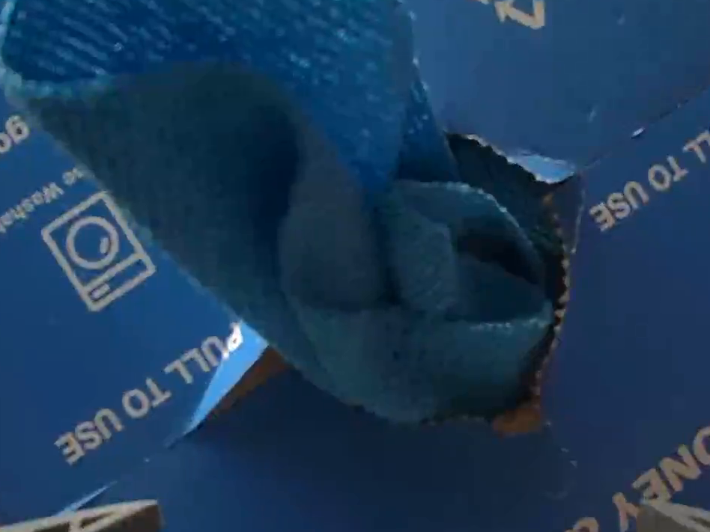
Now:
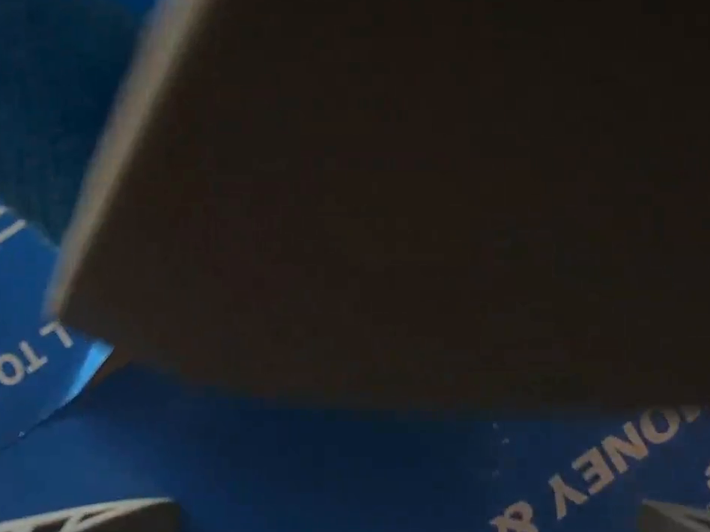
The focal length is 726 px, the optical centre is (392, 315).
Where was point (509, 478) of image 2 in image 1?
[576, 496]
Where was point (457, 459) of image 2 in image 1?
[530, 480]
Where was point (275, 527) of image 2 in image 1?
out of view
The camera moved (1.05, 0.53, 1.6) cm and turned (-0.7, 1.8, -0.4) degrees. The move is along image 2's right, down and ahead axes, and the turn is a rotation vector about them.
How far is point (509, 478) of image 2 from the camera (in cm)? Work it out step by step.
Same point in image 1: (576, 496)
Lens distortion: small
With the camera's turn undone = (576, 496) rotated by (0.7, -1.8, 0.4) degrees = (550, 486)
Shift in x = 550 - 509 = 41 px
Pixels from centre = 550 - 392 = 158 px
Depth = (focal length * move right - pixels from centre * move ahead) / shift = (726 * 1.05 - 158 * 1.6) / 41 = (762.3 - 252.8) / 41 = 509.5 / 41 = 12.4 cm
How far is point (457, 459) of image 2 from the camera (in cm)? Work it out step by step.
Same point in image 1: (530, 480)
Lens distortion: small
With the camera's turn undone = (530, 480) rotated by (0.7, -1.8, 0.4) degrees = (505, 471)
Shift in x = 505 - 457 = 48 px
Pixels from centre = 505 - 392 = 113 px
Depth = (focal length * move right - pixels from centre * move ahead) / shift = (726 * 1.05 - 113 * 1.6) / 48 = (762.3 - 180.8) / 48 = 581.5 / 48 = 12.1 cm
